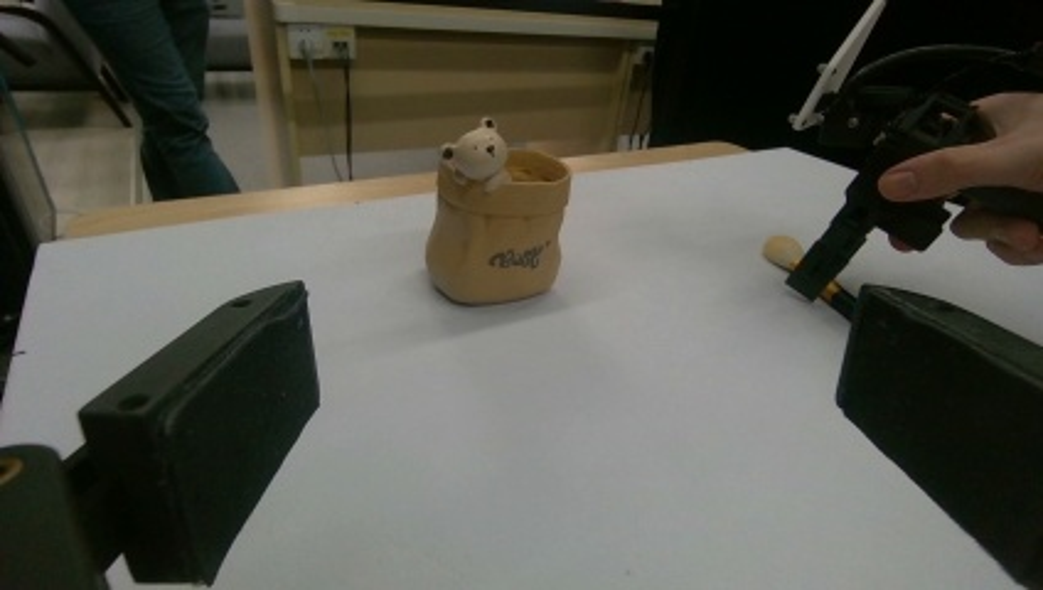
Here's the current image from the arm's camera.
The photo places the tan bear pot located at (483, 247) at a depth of thirty centimetres.
